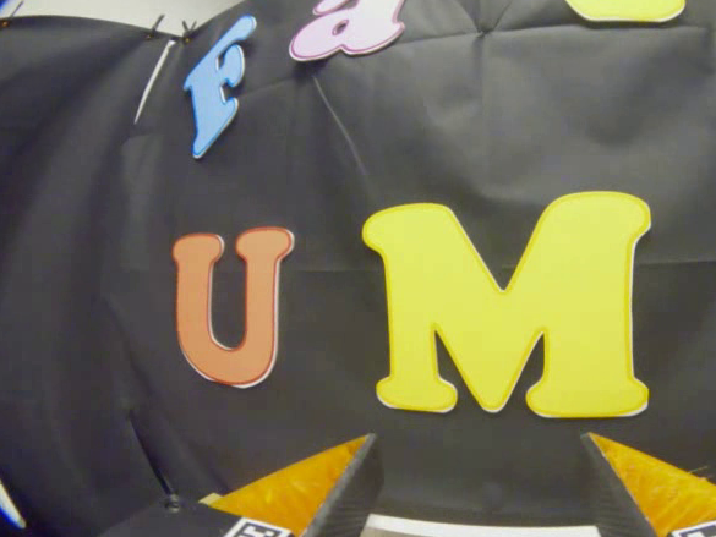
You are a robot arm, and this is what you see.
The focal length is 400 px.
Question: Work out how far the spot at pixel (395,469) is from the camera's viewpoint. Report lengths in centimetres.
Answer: That's 49.9 centimetres.

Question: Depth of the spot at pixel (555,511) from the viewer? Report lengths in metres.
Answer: Approximately 0.379 metres.

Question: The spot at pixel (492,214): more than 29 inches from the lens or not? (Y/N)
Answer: N

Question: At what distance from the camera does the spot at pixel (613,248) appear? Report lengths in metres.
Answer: That's 0.360 metres.

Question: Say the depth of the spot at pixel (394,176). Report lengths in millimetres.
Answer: Its depth is about 507 millimetres.

